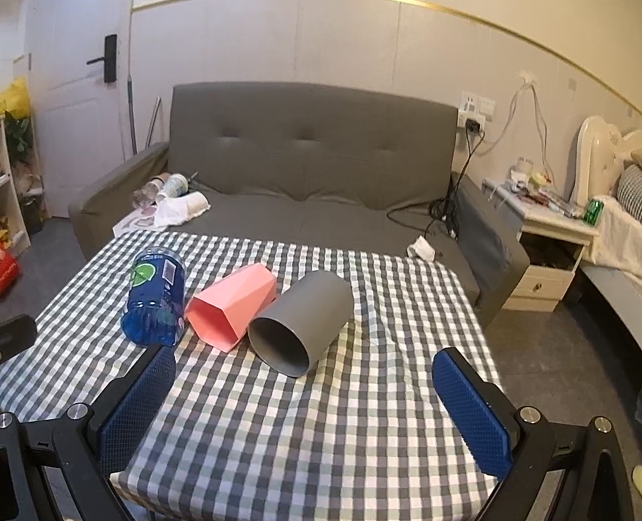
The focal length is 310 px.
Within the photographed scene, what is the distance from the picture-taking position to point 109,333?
11.39 inches

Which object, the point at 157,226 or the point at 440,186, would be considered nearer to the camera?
the point at 157,226

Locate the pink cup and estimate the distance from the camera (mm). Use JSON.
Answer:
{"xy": [233, 304], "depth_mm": 286}

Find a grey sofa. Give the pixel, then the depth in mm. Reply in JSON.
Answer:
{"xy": [306, 172], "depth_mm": 1136}

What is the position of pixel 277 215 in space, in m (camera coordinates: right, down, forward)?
(-0.149, -0.153, 1.038)

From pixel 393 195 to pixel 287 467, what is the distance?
1.078 metres

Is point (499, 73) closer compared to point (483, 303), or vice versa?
point (483, 303)

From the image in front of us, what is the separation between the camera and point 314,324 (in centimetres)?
26.8

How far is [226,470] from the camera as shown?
194 mm

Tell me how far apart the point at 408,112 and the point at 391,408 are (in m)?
1.064

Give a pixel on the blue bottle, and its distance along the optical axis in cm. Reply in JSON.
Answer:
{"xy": [154, 297], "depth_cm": 26.7}

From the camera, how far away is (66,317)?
0.290 m

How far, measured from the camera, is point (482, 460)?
0.065 metres

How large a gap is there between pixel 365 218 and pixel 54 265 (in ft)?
4.892

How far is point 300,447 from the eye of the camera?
0.221 m

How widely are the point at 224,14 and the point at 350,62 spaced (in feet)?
1.863

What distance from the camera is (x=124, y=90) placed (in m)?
1.080

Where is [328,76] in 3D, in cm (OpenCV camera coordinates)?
(3.8, -72.7, 106.3)

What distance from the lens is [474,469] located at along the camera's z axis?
20.4 cm

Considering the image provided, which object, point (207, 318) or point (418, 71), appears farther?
point (418, 71)

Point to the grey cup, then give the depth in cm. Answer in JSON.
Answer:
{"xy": [303, 322], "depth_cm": 26.2}
